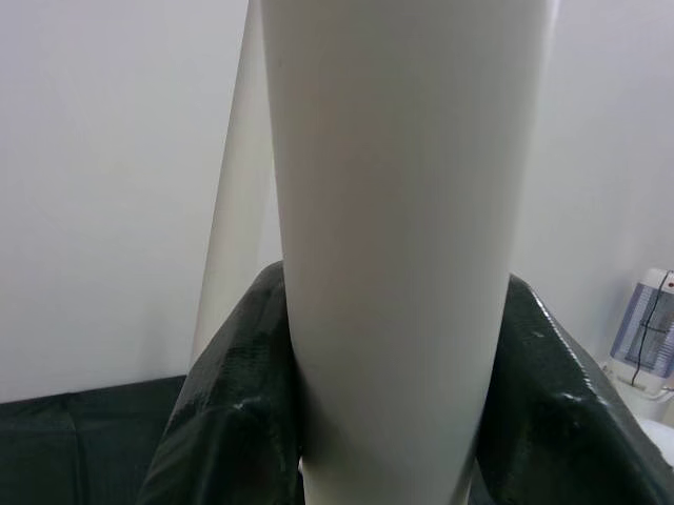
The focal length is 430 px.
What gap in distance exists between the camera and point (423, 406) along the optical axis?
5.9 cm

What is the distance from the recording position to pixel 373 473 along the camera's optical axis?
0.064 meters

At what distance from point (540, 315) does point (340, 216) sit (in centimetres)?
3.5

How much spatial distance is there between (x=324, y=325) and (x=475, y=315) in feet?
0.067

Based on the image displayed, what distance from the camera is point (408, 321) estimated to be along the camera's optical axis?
0.055 meters

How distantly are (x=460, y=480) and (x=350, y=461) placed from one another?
0.064ft

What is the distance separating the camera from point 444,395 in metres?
0.059

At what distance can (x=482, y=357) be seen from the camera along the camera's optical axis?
0.198 ft

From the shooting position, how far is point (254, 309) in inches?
2.61

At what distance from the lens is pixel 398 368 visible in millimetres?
57

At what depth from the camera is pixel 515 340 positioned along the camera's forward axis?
0.062 meters

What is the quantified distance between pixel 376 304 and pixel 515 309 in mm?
26

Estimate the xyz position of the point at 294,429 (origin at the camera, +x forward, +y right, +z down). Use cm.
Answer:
(6.3, -0.6, 2.6)

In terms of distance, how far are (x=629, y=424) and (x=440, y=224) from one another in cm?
3.6

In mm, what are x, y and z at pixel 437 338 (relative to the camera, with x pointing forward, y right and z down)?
(56, 13, 12)

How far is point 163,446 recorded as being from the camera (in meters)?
0.055

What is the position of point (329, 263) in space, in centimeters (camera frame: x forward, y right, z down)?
(5.5, -0.1, 0.2)
